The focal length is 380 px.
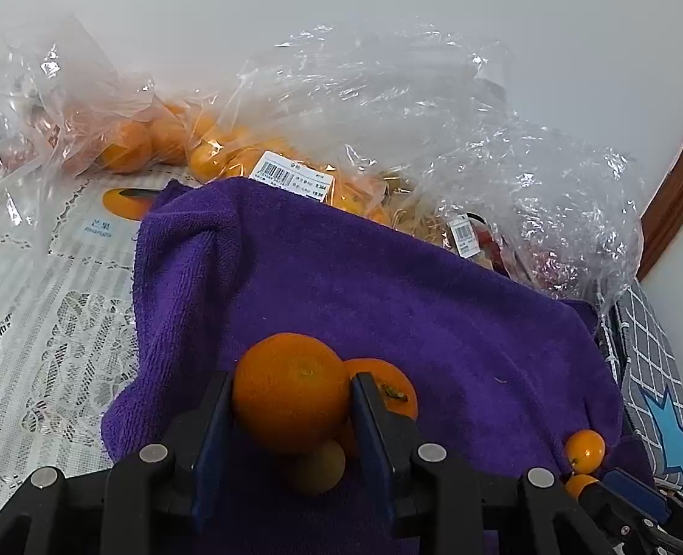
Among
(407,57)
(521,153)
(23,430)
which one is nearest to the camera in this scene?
(23,430)

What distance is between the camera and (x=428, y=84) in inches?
12.40

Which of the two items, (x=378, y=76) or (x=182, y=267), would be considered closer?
(x=182, y=267)

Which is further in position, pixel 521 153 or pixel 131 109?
pixel 521 153

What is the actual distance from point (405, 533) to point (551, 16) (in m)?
0.473

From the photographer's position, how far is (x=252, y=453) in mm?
127

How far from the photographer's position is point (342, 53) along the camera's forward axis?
28.7cm

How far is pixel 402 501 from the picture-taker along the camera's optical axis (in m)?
0.069

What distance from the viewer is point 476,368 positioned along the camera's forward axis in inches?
9.03

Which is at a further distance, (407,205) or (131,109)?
(407,205)

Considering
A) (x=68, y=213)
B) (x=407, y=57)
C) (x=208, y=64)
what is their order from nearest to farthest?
(x=68, y=213) < (x=208, y=64) < (x=407, y=57)

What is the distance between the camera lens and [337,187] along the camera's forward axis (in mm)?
272

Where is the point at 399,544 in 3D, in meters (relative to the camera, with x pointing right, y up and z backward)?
(0.027, -0.107, -0.122)

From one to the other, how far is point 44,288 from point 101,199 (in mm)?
83

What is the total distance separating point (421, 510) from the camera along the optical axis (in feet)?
0.216

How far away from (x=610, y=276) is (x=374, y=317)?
11.50 inches

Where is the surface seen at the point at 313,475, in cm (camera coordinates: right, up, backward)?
(-0.8, -6.9, -11.7)

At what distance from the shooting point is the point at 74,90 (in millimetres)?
161

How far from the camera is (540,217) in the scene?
346 millimetres

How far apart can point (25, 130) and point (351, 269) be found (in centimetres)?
22.2

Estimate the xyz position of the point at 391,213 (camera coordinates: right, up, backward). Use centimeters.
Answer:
(4.2, 5.2, -30.2)

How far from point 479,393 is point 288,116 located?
24.8 centimetres

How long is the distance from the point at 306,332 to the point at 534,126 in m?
0.299
